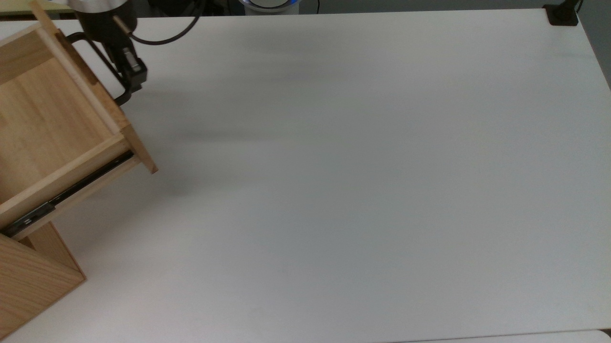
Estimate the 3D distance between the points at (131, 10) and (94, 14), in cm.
4.9
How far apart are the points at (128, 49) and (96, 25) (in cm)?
5.7
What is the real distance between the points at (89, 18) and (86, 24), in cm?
1.3
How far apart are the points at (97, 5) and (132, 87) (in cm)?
17.7
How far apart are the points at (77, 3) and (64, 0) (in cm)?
1.9
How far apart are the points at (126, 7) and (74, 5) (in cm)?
6.3
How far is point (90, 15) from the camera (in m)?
0.55
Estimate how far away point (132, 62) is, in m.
0.61
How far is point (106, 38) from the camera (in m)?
0.58
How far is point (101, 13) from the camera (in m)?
0.55
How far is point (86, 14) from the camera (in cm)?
54.9
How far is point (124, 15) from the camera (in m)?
0.57
